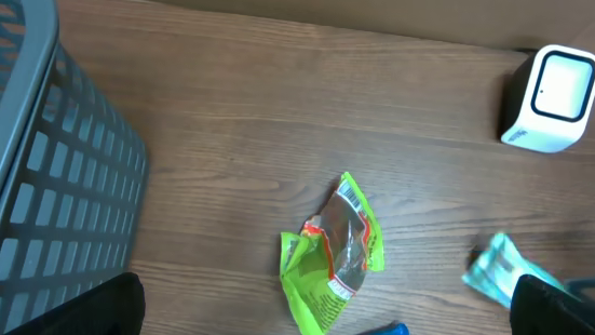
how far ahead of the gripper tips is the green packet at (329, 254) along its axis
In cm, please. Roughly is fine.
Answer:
25 centimeters
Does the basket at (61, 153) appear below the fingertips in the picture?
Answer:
no
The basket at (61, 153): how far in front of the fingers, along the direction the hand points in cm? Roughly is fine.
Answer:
18 centimeters
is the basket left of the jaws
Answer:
yes
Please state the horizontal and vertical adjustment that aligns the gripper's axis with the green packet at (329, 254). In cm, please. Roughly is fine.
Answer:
right: 1 centimeter, down: 20 centimeters
